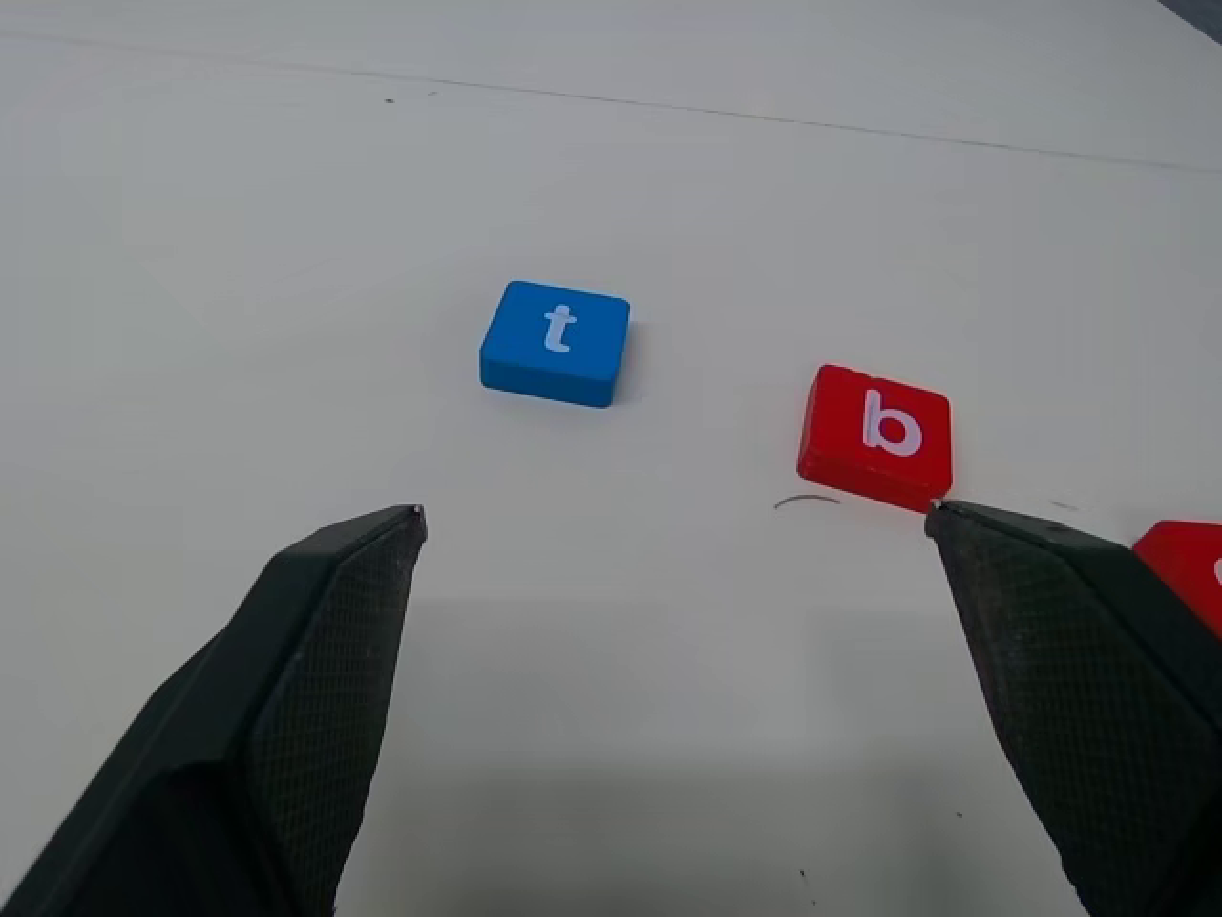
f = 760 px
open gripper how much for the blue block near (554, 344)? Measure in m. Answer in a sentence.
Answer:
It's about 0.031 m across.
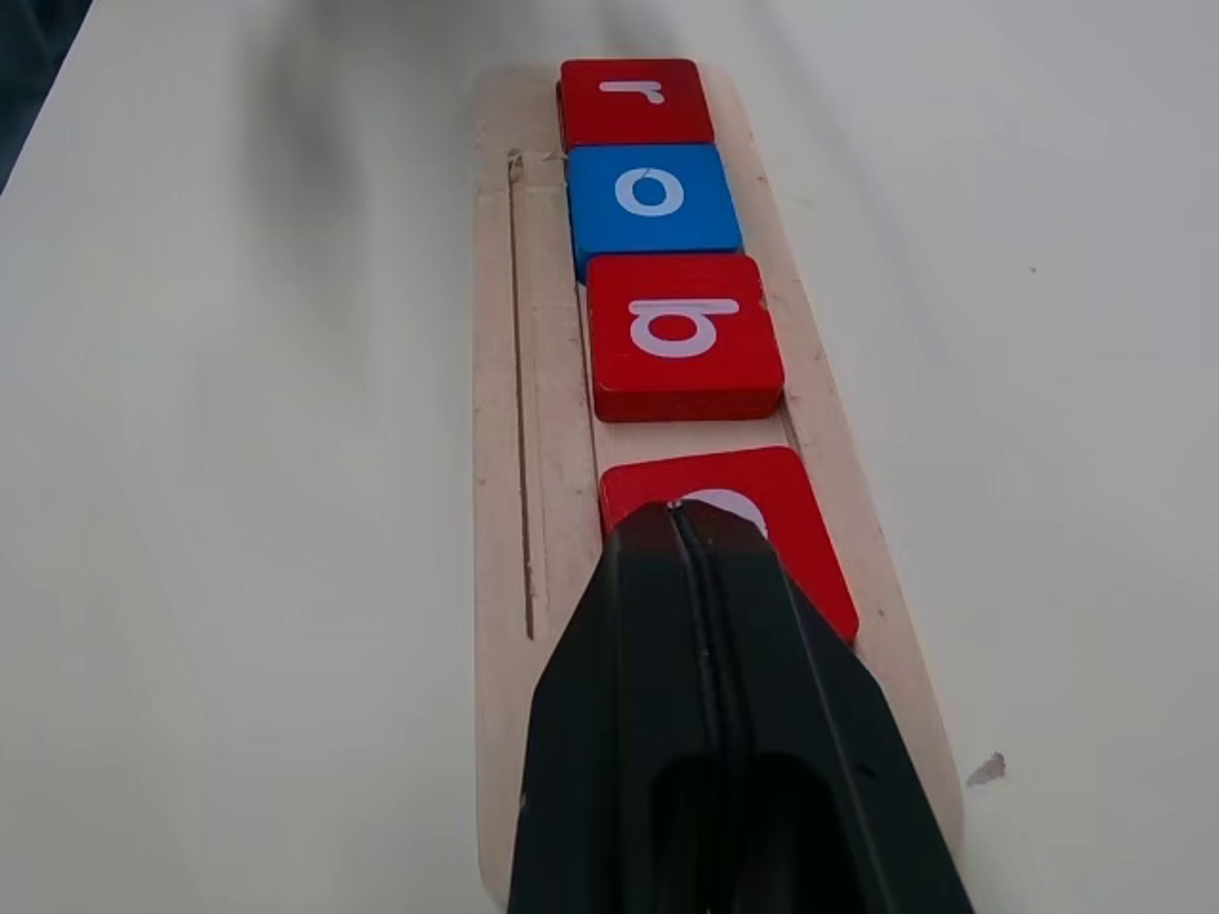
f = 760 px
open gripper how much for the red tile near (679, 324)? Measure in m. Answer in a sentence.
Answer:
It's about 0.032 m across.
